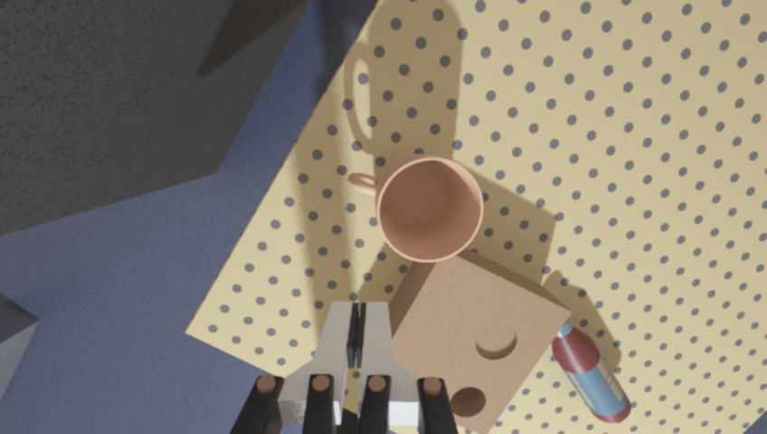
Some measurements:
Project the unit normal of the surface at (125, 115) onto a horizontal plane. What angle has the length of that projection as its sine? 90°
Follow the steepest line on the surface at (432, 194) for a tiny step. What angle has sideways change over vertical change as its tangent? 90°
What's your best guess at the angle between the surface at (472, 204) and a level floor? 90°
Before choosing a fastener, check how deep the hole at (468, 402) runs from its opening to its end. 1.2 in
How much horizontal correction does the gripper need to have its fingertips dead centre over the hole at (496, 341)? 8.4 in
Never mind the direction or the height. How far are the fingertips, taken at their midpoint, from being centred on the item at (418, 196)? 2.4 in
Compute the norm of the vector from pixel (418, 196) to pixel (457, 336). 6.3 in
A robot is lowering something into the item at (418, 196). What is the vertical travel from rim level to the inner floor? 3.9 in
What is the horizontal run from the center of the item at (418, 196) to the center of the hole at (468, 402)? 9.5 in
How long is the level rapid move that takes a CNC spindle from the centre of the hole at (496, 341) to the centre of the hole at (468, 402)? 3.2 in
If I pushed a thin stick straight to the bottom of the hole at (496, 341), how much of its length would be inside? 0.2 in
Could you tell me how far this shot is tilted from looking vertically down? 15°
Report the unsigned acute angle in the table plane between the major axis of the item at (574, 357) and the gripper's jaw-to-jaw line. 54°
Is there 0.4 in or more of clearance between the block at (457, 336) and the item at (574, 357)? yes
